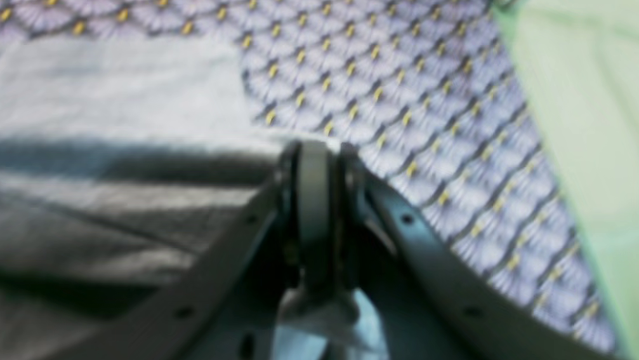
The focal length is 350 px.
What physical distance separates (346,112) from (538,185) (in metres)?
0.157

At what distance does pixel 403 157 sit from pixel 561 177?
141mm

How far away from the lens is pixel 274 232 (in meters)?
0.087

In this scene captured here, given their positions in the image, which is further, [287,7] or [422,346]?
[287,7]

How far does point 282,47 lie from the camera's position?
0.249 metres

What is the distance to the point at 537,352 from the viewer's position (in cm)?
4.8

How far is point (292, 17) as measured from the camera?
265mm

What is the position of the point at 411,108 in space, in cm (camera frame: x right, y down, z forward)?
(6.9, -5.3, 25.8)

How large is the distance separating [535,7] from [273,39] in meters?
0.315

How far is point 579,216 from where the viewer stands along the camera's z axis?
25.8 centimetres

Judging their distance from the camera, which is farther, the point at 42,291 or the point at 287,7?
the point at 287,7

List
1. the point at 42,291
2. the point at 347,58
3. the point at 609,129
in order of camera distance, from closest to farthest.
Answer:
1. the point at 42,291
2. the point at 347,58
3. the point at 609,129

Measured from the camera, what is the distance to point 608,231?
0.262 meters

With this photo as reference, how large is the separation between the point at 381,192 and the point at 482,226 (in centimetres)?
16.6

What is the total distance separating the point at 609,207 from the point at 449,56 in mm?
181

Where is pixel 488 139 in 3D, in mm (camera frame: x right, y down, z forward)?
(131, -31, 265)

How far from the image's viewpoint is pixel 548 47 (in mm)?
354

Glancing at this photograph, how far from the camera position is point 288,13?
26.4 centimetres

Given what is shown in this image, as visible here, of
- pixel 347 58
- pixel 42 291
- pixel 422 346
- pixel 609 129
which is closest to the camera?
pixel 422 346

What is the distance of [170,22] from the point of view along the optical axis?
230 millimetres

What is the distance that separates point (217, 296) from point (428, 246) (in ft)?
0.142

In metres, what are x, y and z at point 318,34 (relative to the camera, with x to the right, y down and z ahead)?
(-0.001, -0.109, 0.265)

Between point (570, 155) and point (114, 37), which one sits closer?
point (114, 37)
